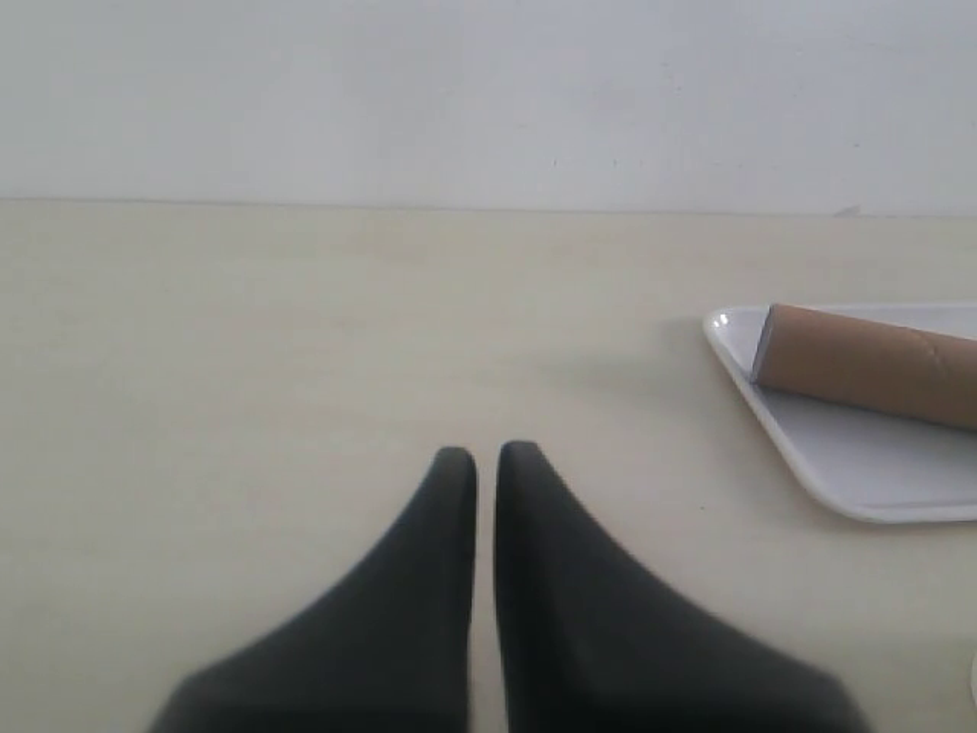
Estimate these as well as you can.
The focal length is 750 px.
The off-center distance of the cardboard tube from the gripper centerline is 21.8 centimeters right.
The straight-line distance between the gripper tips and the white tray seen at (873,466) is 34.3 centimeters.
The forward distance from the fingertips along the gripper's pointing direction to the cardboard tube is 27.4 centimeters.
